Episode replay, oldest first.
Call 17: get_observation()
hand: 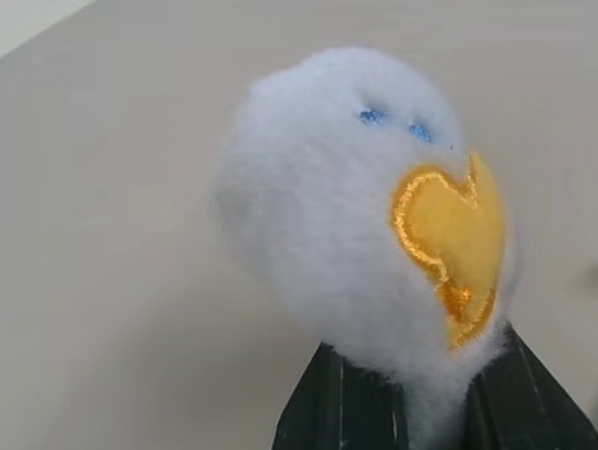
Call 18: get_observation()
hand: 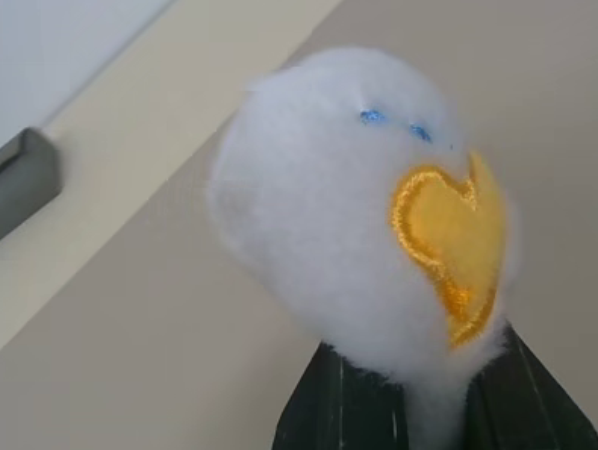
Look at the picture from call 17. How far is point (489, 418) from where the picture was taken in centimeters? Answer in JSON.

{"answer_cm": 6.1}

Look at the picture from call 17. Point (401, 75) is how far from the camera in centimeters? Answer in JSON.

{"answer_cm": 7.9}

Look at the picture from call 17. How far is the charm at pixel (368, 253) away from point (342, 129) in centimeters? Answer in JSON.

{"answer_cm": 1.5}

